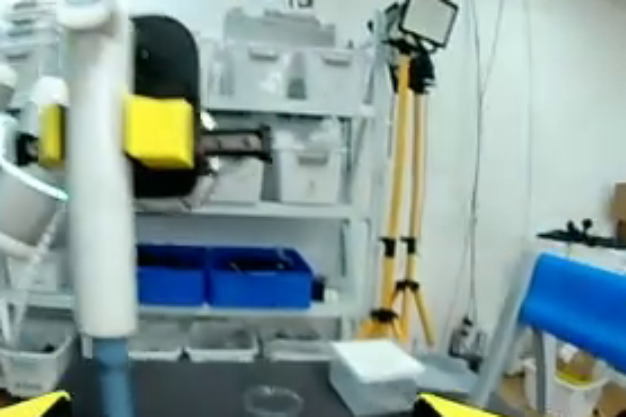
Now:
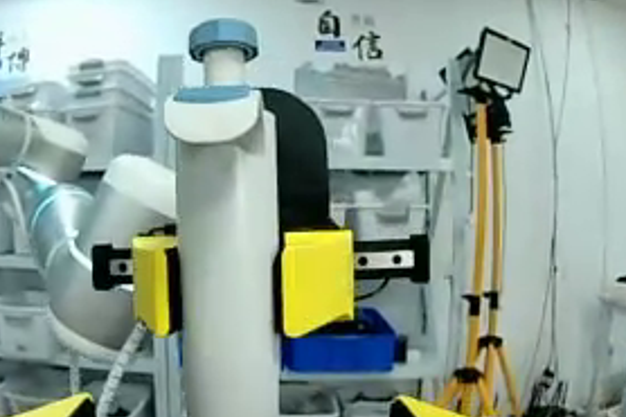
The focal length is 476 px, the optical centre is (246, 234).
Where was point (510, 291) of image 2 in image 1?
[428, 239]
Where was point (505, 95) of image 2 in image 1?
[430, 49]
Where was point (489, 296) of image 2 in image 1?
[406, 241]
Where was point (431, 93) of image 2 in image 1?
[357, 43]
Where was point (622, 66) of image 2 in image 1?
[556, 33]
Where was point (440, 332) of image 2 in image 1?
[358, 274]
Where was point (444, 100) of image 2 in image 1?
[370, 50]
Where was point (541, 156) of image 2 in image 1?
[466, 112]
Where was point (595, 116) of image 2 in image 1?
[524, 77]
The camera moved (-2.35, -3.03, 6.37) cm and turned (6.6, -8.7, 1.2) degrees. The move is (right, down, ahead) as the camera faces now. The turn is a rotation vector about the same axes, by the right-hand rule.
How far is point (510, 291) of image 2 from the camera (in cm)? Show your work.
Match in image 1: (428, 239)
Lens distortion: too large to triangulate
Depth ≈ 227.1 cm
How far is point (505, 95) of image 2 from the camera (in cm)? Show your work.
Match in image 1: (430, 49)
Lens distortion: too large to triangulate
Depth ≈ 169.2 cm
